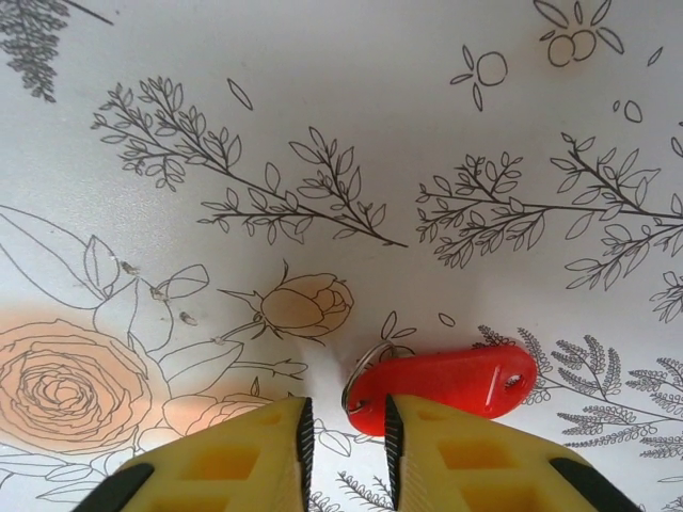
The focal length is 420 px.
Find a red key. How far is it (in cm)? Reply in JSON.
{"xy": [487, 381], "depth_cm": 10.1}
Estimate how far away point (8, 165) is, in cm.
7.0
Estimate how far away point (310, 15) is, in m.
0.066
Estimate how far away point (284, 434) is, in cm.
7.3
